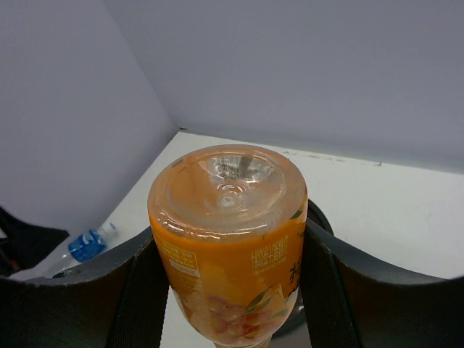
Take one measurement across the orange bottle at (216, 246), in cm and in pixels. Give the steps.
True span ≈ 5.3 cm
Edges: (157, 246), (302, 246)
Span in pixels = 302 − 157 = 145 px
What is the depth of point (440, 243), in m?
0.514
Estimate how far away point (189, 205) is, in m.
0.105
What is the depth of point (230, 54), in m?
0.682
